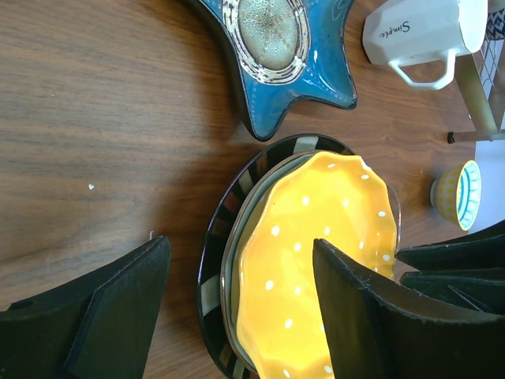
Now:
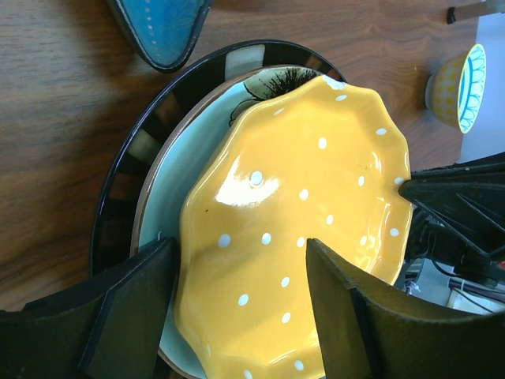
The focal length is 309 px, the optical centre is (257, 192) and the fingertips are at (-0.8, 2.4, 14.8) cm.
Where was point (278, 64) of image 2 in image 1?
[325, 149]
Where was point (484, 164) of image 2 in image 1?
[459, 243]
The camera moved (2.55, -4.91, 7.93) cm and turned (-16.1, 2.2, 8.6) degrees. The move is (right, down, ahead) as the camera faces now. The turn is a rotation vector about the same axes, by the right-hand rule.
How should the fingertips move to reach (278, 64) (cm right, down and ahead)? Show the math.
In image 1: (325, 149)
Lens distortion: small
With the camera's turn undone = (325, 149) rotated by (16.1, -2.2, -8.6) degrees = (303, 45)
Disparity in x = 303 - 278 = 25 px
Pixels from centre = 303 - 257 = 46 px
Depth = (focal length * move right - pixels from centre * move ahead) / disparity = (309 * 2.55 - 46 * 7.93) / 25 = (787.95 - 364.78) / 25 = 423.17 / 25 = 16.9 cm
Right of the camera = (x - centre x) * depth / focal length = (278 - 257) * 16.9 / 309 = 1.1 cm
Down from the camera = (y - centre y) * depth / focal length = (64 - 192) * 16.9 / 309 = -7.0 cm
Offset = (right, down, depth) - fingertips = (1.1, -7.0, 16.9) - (-0.8, 2.4, 14.8) = (1.9, -9.4, 2.1) cm
Between the fingers? no
